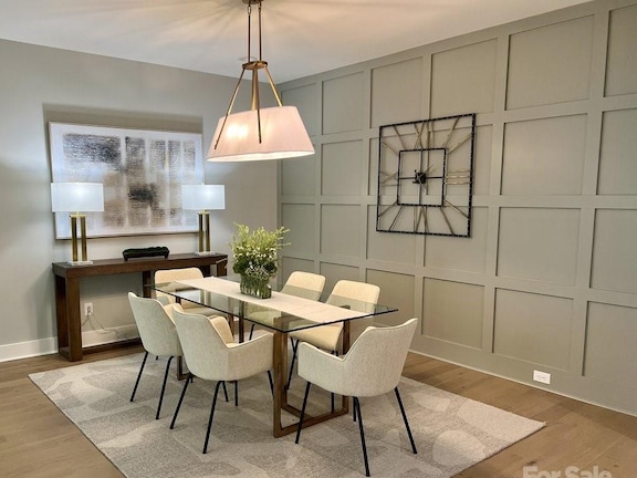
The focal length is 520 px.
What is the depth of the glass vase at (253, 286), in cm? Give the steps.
Opposite edges: (239, 284), (271, 289)
True size ≈ 22.1 cm
Size in pixels = sqrt((271 - 239)^2 + (289 - 284)^2) = 32 px
Depth = focal length * true size / size in pixels = 520 * 22.1 / 32 = 359.1 cm
